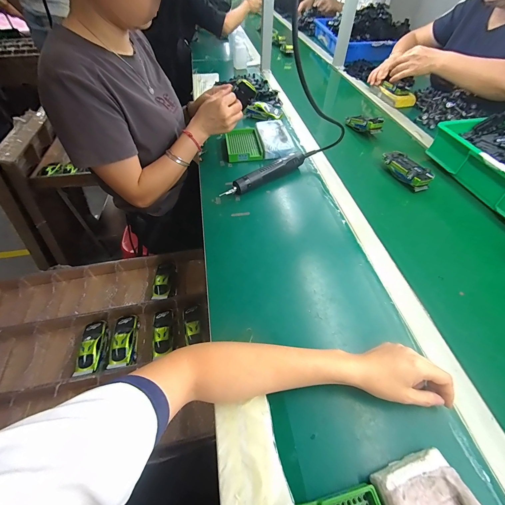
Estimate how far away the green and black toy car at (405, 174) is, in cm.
62.8
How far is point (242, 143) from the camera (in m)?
0.708
